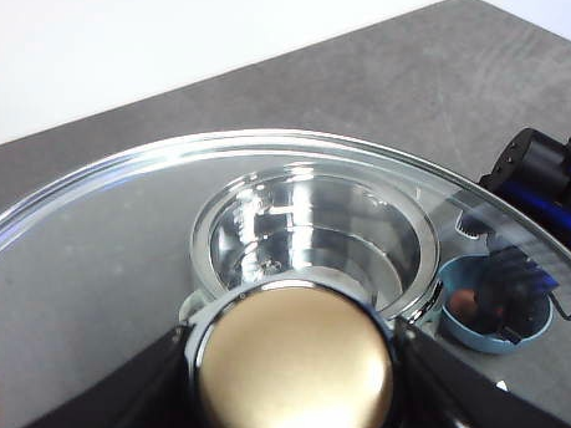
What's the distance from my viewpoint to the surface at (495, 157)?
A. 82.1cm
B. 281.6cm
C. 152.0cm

A

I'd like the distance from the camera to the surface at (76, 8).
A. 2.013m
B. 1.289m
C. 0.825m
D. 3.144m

C

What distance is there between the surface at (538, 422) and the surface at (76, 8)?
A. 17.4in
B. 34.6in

B

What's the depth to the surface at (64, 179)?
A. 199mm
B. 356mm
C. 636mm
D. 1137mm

A

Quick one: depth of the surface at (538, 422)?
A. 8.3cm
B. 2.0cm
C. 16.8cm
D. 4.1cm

A

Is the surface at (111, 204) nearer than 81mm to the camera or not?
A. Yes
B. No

B

